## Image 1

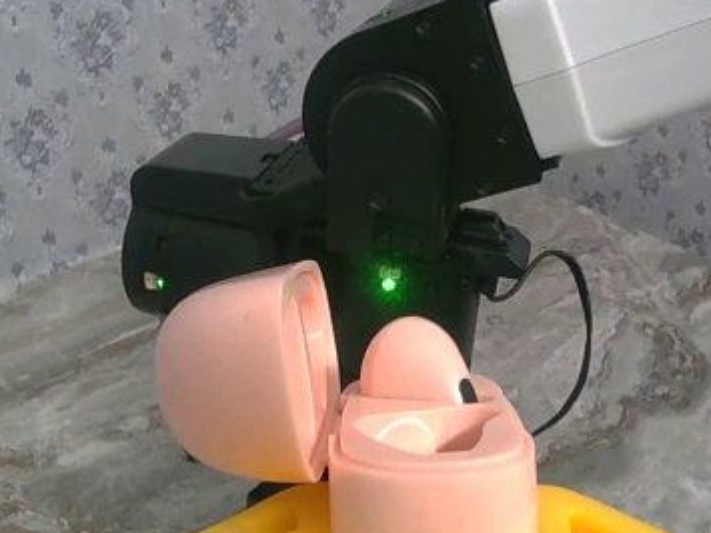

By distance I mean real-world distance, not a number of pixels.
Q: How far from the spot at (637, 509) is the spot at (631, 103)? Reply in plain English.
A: distance from the spot at (631, 103) to the spot at (637, 509) is roughly 13 inches
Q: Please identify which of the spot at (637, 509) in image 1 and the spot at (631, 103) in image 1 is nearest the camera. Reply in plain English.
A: The nearer to the camera, of the spot at (637, 509) in image 1 and the spot at (631, 103) in image 1, is the spot at (631, 103) in image 1.
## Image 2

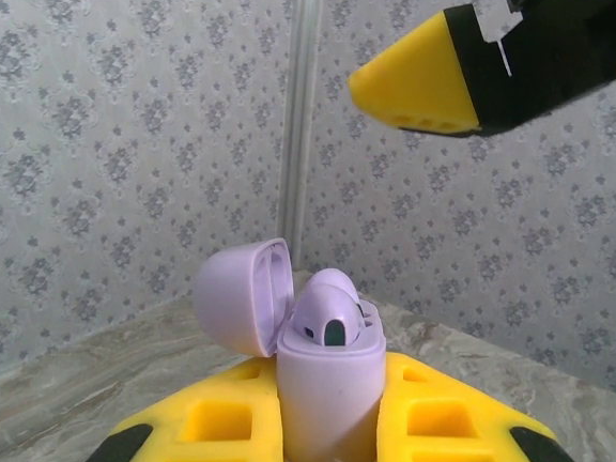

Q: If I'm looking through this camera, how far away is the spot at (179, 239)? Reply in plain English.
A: The depth of the spot at (179, 239) is 28 inches.
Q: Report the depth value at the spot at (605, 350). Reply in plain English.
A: The scene depth at the spot at (605, 350) is 25 inches.
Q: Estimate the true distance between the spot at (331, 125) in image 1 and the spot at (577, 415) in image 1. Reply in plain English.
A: The distance separating the spot at (331, 125) in image 1 and the spot at (577, 415) in image 1 is roughly 14 inches.
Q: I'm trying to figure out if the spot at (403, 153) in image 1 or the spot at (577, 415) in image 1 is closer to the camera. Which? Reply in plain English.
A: The spot at (403, 153) in image 1 and the spot at (577, 415) in image 1 differ in depth, and the closer of them is the spot at (403, 153) in image 1.
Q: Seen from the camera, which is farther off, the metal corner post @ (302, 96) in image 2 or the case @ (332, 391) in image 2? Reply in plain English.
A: From the camera's viewpoint, the farther of the metal corner post @ (302, 96) in image 2 and the case @ (332, 391) in image 2 is the metal corner post.
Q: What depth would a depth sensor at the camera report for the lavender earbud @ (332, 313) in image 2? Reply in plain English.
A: The camera sees the lavender earbud @ (332, 313) in image 2 at a depth of 3 inches.
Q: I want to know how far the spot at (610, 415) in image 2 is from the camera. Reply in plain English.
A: The spot at (610, 415) in image 2 sits 21 inches from the camera.
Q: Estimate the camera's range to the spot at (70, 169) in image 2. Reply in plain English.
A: The depth of the spot at (70, 169) in image 2 is 21 inches.
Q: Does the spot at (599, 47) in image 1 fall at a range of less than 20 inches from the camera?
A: yep
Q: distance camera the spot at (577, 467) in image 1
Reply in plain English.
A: The spot at (577, 467) in image 1 has a depth from the camera of 19 inches.
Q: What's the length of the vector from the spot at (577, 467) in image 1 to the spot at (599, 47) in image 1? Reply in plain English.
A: The distance from the spot at (577, 467) in image 1 to the spot at (599, 47) in image 1 is 13 inches.
